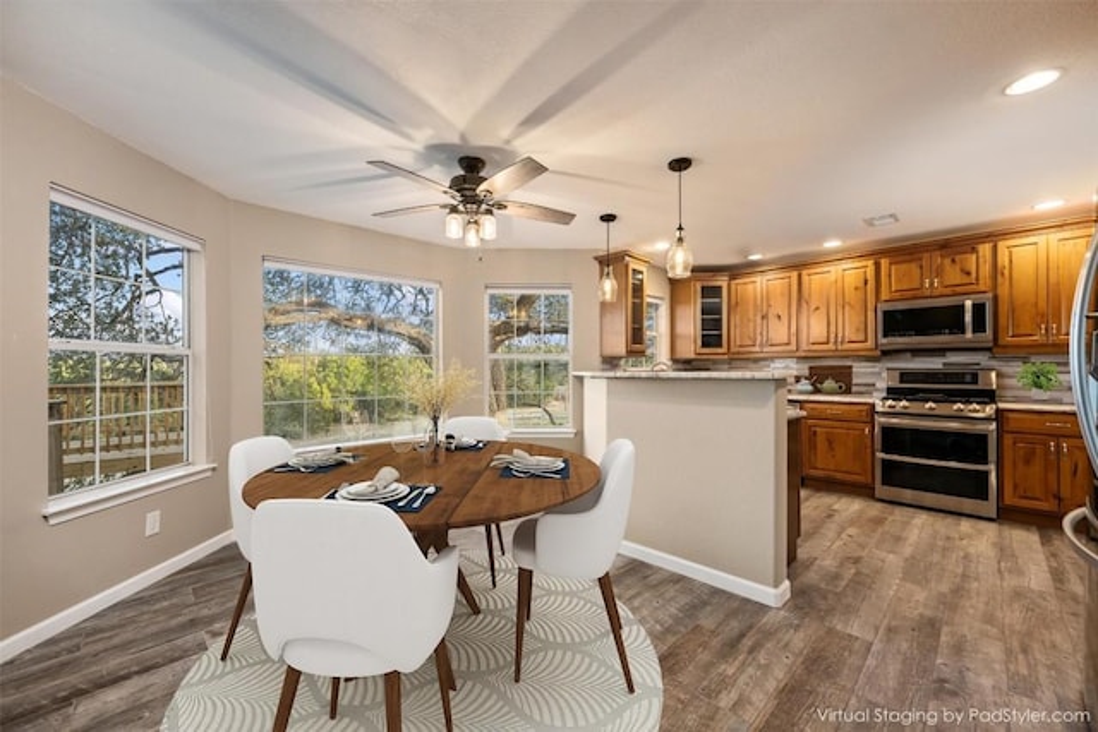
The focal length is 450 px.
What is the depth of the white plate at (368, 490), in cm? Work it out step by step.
Edges: (336, 490), (409, 492)
Real size ≈ 25.0 cm
Size in the image = √((409 - 336)² + (492 - 490)²) = 73 px
Distance from the camera = focal length · real size / size in the image = 450 · 25.0 / 73 = 154.1 cm
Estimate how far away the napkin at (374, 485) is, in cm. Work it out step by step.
Edges: (349, 497), (396, 469)
Real size ≈ 19.3 cm
Size in the image = √((396 - 349)² + (497 - 469)²) = 55 px
Distance from the camera = focal length · real size / size in the image = 450 · 19.3 / 55 = 157.9 cm
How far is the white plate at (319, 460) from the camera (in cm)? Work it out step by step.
Edges: (288, 464), (344, 460)
Real size ≈ 25.5 cm
Size in the image = √((344 - 288)² + (464 - 460)²) = 56 px
Distance from the camera = focal length · real size / size in the image = 450 · 25.5 / 56 = 204.9 cm
